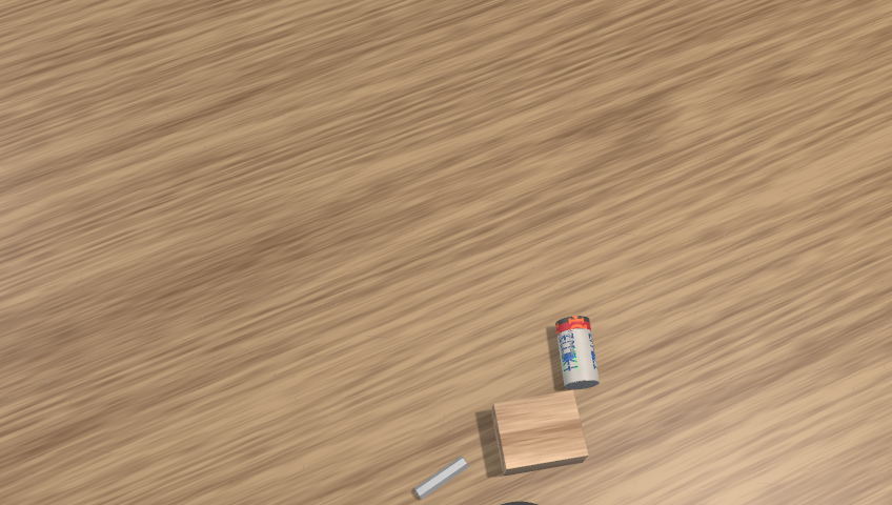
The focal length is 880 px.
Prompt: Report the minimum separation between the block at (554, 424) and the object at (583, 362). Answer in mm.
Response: 7

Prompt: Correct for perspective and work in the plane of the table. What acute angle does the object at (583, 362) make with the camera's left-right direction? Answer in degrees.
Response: 85

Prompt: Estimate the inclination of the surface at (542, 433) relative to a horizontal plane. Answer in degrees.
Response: 0

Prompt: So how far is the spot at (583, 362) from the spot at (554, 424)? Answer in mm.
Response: 52

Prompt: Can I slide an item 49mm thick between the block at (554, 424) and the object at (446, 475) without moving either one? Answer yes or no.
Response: no

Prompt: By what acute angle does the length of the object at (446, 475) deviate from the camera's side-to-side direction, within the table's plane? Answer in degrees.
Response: 34

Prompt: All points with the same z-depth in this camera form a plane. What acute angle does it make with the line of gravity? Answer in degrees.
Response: 66

